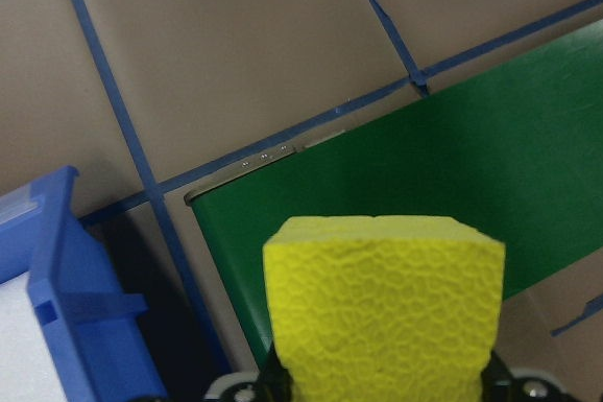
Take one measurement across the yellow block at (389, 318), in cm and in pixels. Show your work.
Real size ~ 6.1 cm
Endpoints: (270, 318), (499, 318)
Apparent size = 499 - 270 = 229 px
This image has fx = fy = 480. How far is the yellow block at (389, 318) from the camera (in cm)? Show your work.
Depth = focal length * real size / apparent size = 480 * 6.1 / 229 = 12.8 cm
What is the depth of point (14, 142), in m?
0.396
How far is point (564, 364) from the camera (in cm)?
37.1
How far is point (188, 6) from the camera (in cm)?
43.5
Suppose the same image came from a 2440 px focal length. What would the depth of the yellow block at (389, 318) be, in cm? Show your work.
Depth = focal length * real size / apparent size = 2440 * 6.1 / 229 = 65.0 cm
